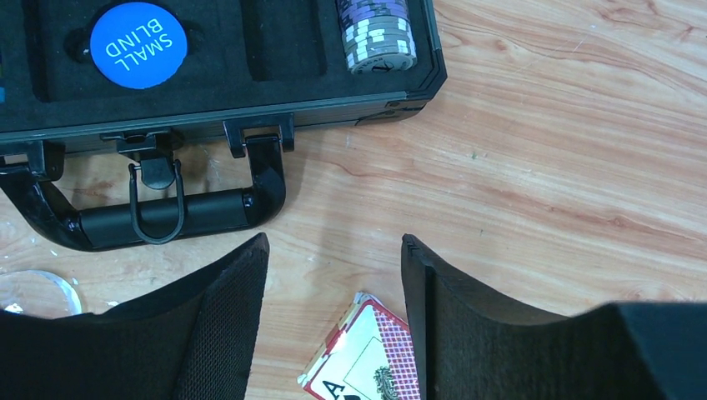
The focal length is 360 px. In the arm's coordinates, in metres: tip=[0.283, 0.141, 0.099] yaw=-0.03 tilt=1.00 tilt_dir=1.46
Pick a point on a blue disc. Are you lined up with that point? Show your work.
Blue disc: pixel (138, 37)
Where the gripper would land, going straight down: (323, 245)
Gap right in the picture ≈ -0.105 m
Gap up in the picture ≈ 0.112 m
Picture right, in the arm's axes = (cos(yaw), sin(yaw)) = (cos(-0.03), sin(-0.03)) = (1.000, -0.030)
Picture up, in the arm's axes = (-sin(yaw), cos(yaw)) = (0.030, 1.000)
Move = gap right × picture right + gap up × picture up = -0.105 × (1.000, -0.030) + 0.112 × (0.030, 1.000) = (-0.102, 0.115) m
Target = tip + move = (0.283, 0.141) + (-0.102, 0.115) = (0.181, 0.256) m
Length of the move = √((-0.102)² + 0.115²) = 0.154 m
Lined up (within 0.02 m)? 0.154 ≥ 0.02, so no
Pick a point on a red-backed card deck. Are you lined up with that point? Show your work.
Red-backed card deck: pixel (362, 366)
Where the gripper would land, going straight down: (323, 245)
Gap right in the picture ≈ 0.023 m
Gap up in the picture ≈ -0.071 m
Picture right, in the arm's axes = (cos(yaw), sin(yaw)) = (cos(-0.03), sin(-0.03)) = (1.000, -0.030)
Picture up, in the arm's axes = (-sin(yaw), cos(yaw)) = (0.030, 1.000)
Move = gap right × picture right + gap up × picture up = 0.023 × (1.000, -0.030) + (-0.071) × (0.030, 1.000) = (0.021, -0.072) m
Target = tip + move = (0.283, 0.141) + (0.021, -0.072) = (0.304, 0.069) m
Length of the move = √(0.021² + (-0.072)²) = 0.075 m
Lined up (within 0.02 m)? 0.075 ≥ 0.02, so no
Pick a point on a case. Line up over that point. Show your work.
Case: pixel (263, 77)
Where the gripper would land, going straight down: (323, 245)
Gap right in the picture ≈ -0.037 m
Gap up in the picture ≈ 0.093 m
Picture right, in the arm's axes = (cos(yaw), sin(yaw)) = (cos(-0.03), sin(-0.03)) = (1.000, -0.030)
Picture up, in the arm's axes = (-sin(yaw), cos(yaw)) = (0.030, 1.000)
Move = gap right × picture right + gap up × picture up = -0.037 × (1.000, -0.030) + 0.093 × (0.030, 1.000) = (-0.034, 0.094) m
Target = tip + move = (0.283, 0.141) + (-0.034, 0.094) = (0.249, 0.235) m
Length of the move = √((-0.034)² + 0.094²) = 0.100 m
Lined up before the move (within 0.02 m)? 0.100 ≥ 0.02, so no
